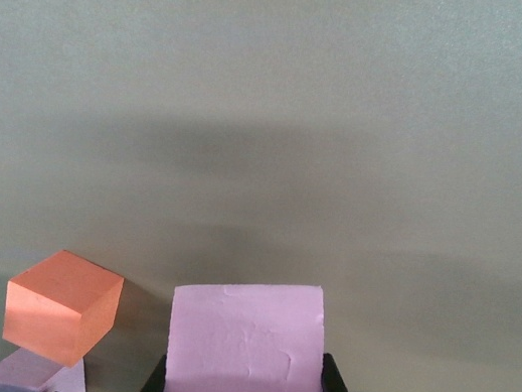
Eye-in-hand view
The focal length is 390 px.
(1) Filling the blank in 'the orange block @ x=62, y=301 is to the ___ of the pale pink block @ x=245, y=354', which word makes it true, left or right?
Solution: left
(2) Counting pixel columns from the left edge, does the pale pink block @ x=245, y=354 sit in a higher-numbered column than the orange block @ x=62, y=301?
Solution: yes
